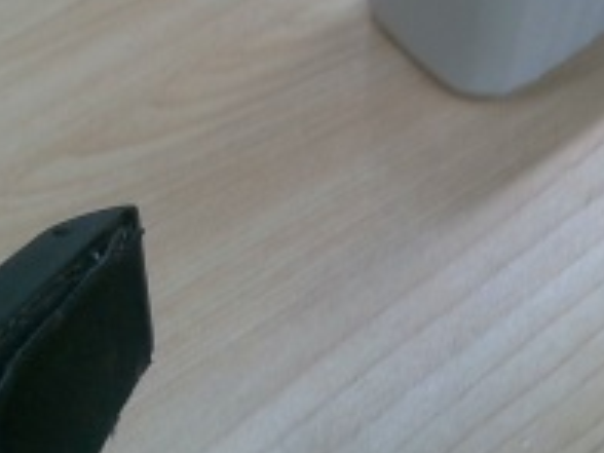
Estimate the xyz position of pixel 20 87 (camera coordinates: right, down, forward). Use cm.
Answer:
(-9.4, -4.7, 23.2)

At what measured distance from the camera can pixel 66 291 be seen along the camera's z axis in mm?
77

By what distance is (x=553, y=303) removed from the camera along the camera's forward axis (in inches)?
6.85

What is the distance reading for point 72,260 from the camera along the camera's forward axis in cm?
7.9

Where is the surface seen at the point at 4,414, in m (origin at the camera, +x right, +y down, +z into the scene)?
(-0.027, 0.017, 0.066)

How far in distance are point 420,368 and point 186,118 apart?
108mm

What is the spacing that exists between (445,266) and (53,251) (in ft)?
0.403

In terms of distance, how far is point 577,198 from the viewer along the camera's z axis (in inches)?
7.30

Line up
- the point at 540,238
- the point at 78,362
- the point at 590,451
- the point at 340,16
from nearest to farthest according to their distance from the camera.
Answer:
the point at 78,362 < the point at 590,451 < the point at 540,238 < the point at 340,16

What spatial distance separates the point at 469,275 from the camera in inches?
7.12

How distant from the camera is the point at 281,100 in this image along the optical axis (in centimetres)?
21.5

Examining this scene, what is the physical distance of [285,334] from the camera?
0.182 m

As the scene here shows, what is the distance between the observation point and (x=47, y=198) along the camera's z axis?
0.695 ft

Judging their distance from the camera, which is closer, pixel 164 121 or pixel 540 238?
pixel 540 238

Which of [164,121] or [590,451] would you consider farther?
[164,121]

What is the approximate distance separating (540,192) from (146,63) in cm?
13.6

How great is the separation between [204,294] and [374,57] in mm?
94

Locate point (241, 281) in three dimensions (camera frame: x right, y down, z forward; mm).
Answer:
(-16, 15, 191)

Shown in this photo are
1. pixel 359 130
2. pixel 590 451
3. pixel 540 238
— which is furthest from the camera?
pixel 359 130

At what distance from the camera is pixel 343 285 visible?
185 mm

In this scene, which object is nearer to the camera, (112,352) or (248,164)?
(112,352)

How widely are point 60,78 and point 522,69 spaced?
15.2 cm

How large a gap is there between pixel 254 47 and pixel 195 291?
8.7 cm
